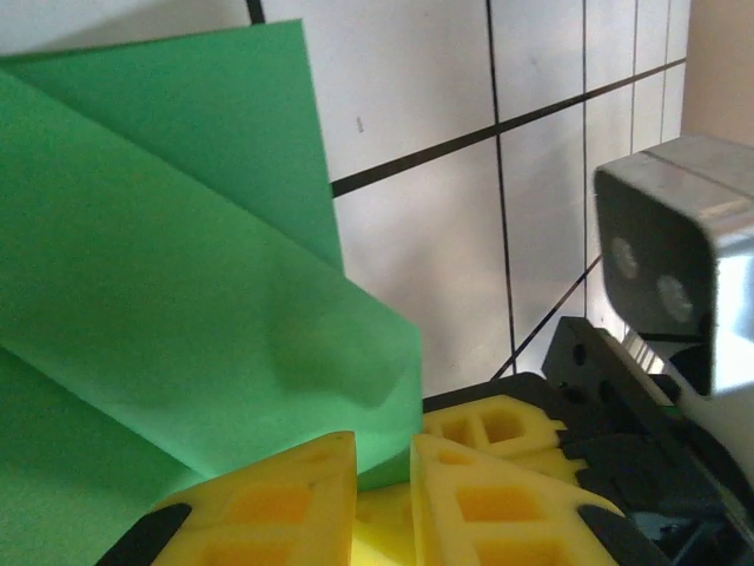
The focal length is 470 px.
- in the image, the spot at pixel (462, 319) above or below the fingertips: above
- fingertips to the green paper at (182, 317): 47 millimetres
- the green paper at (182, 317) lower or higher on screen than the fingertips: higher
